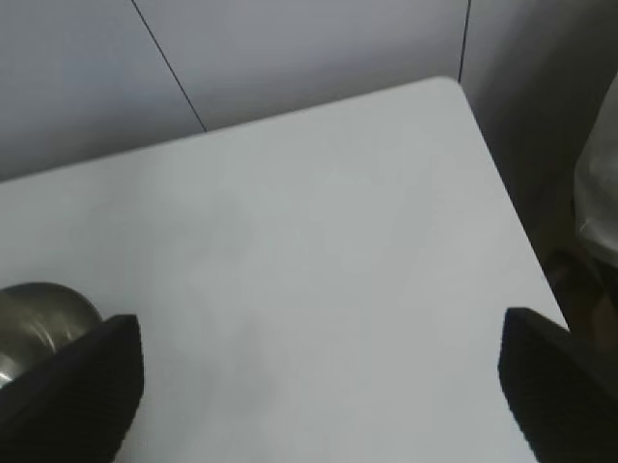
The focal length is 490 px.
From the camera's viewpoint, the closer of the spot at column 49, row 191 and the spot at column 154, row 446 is the spot at column 154, row 446.
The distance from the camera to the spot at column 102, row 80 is 0.60 m.
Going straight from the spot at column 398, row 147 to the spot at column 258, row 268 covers 0.21 m.
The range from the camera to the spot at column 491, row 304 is 0.46 m.
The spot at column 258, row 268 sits 0.52 m from the camera.
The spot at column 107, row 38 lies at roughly 0.54 m from the camera.
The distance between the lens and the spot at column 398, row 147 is 0.56 m.
